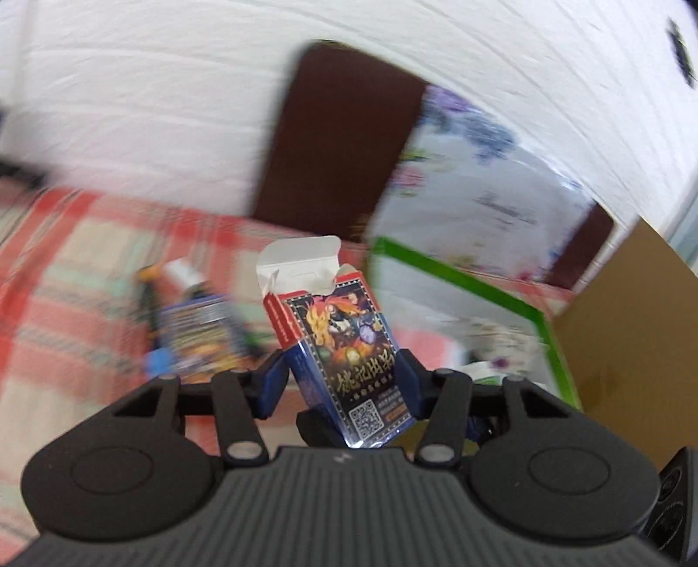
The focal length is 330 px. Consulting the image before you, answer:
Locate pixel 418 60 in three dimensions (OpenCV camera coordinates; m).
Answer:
(0.096, -0.272, 0.324)

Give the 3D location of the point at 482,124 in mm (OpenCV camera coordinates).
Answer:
(196, -216, 379)

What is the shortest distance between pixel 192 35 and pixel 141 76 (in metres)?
0.076

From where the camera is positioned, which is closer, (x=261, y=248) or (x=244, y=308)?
(x=244, y=308)

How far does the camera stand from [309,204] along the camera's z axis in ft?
1.375

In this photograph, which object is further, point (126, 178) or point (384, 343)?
point (126, 178)

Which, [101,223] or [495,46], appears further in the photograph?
[495,46]

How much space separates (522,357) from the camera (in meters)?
0.317

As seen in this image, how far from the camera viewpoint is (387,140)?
37.4 centimetres

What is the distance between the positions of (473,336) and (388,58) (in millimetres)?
331

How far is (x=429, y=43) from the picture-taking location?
1.017 ft

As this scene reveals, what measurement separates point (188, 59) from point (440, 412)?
0.392 meters

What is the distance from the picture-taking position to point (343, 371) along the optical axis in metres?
0.133

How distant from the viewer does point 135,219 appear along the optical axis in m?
0.320

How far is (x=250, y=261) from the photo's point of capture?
0.348 metres

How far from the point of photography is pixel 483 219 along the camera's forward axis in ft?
1.620

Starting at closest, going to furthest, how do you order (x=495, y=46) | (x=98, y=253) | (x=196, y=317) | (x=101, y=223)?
(x=196, y=317), (x=98, y=253), (x=101, y=223), (x=495, y=46)

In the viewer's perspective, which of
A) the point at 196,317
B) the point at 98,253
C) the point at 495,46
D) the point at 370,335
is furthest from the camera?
the point at 495,46

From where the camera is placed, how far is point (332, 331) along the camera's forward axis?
137 mm

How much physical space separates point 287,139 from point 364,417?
0.328 m

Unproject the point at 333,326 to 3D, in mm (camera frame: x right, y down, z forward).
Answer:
(-3, 19, 138)

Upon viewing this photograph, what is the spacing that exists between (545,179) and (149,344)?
60.6 cm
